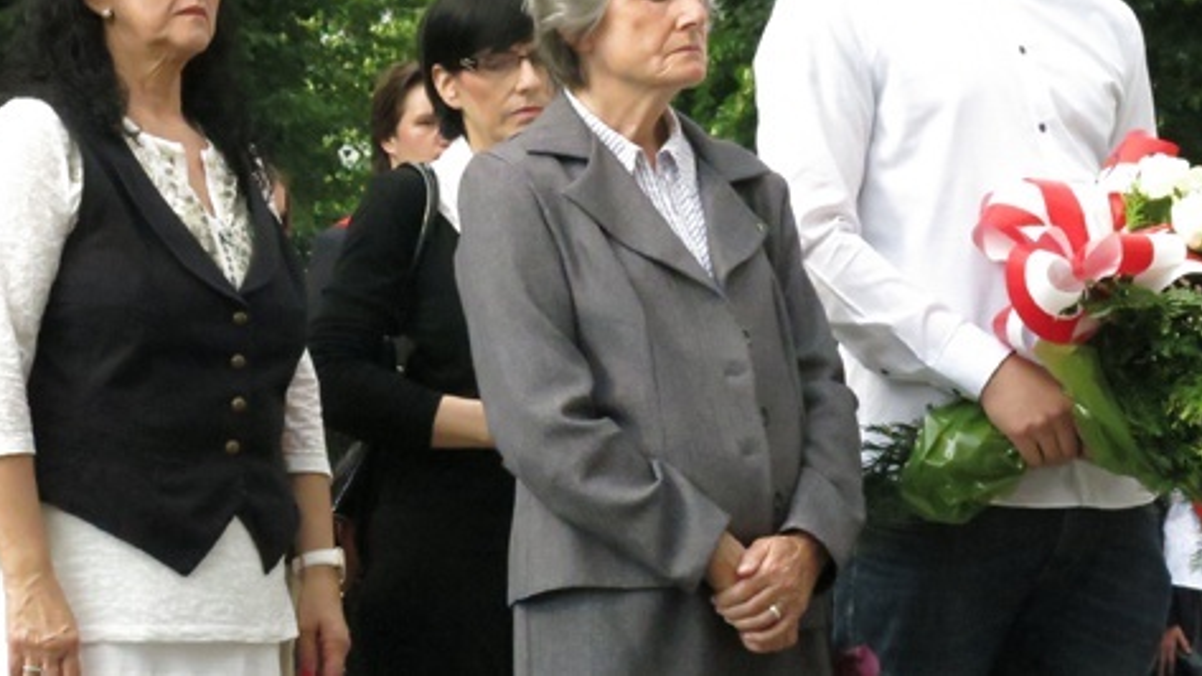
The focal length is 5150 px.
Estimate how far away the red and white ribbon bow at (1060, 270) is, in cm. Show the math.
Opposite edges: (980, 251), (1187, 251)
Actual span: about 32.9 cm
Span in pixels = 1187 - 980 = 207 px
Depth = focal length * actual span / span in pixels = 5150 * 32.9 / 207 = 818.5 cm
